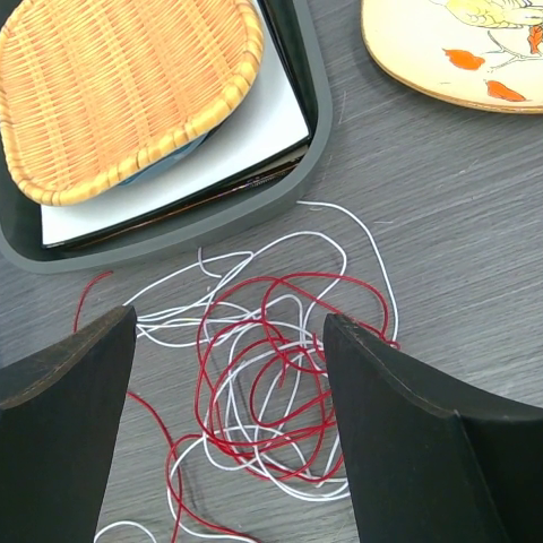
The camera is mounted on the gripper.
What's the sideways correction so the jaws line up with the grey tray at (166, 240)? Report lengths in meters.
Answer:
Left by 0.040 m.
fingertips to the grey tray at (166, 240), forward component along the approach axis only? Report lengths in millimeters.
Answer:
105 mm.
